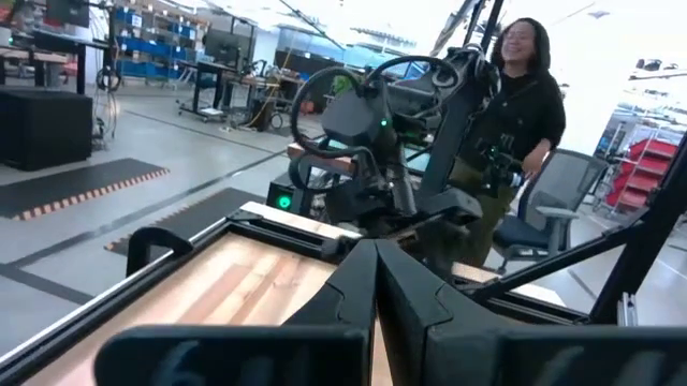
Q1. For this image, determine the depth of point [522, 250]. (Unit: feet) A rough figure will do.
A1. 7 feet

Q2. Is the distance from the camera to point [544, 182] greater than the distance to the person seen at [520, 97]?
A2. yes

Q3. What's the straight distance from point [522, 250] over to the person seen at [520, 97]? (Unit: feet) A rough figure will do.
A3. 3 feet

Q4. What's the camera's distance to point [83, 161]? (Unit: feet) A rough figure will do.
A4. 10 feet

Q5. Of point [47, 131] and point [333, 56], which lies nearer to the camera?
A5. point [47, 131]

